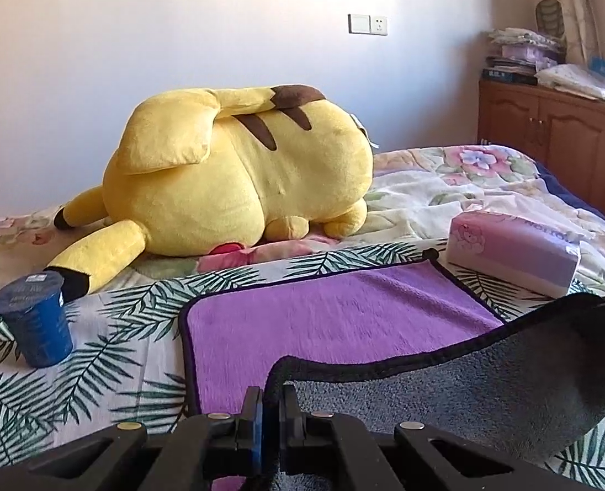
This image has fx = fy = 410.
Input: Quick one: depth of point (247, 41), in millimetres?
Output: ~1343 millimetres.
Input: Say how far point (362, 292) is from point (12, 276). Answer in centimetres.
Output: ~44.9 centimetres.
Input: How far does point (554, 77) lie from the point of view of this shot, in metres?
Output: ~1.260 metres.
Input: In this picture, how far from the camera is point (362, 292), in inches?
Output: ~15.1 inches.
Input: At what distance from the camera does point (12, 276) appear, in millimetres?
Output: ~452 millimetres.
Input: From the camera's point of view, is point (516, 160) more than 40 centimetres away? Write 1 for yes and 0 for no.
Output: 1
